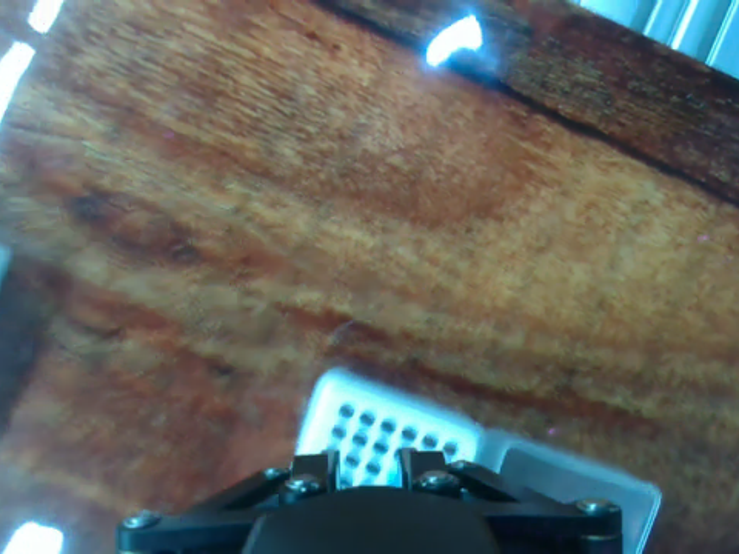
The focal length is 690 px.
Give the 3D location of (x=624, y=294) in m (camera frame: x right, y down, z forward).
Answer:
(0.142, 0.010, 0.387)

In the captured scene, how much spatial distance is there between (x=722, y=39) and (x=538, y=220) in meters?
0.148

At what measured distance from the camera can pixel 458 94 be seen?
1.272ft

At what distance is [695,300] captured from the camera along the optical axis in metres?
0.387

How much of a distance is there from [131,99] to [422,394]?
22.9 cm

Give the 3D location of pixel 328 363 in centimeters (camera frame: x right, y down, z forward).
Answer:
(-2.3, 4.8, 38.6)

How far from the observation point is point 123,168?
0.386 metres

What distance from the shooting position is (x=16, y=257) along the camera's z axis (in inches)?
15.19

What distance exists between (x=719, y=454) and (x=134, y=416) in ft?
1.063

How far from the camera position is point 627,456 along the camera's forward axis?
0.386 metres

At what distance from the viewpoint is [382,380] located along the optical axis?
386mm

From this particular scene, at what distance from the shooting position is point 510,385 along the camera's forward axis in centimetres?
38.6

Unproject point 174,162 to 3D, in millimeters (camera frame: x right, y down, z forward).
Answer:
(-108, -63, 387)

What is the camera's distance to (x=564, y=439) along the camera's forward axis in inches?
15.20

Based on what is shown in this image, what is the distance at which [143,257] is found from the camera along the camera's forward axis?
1.267ft

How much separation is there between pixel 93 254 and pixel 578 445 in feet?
0.944

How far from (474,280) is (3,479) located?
0.280m

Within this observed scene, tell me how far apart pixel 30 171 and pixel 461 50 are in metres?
0.247
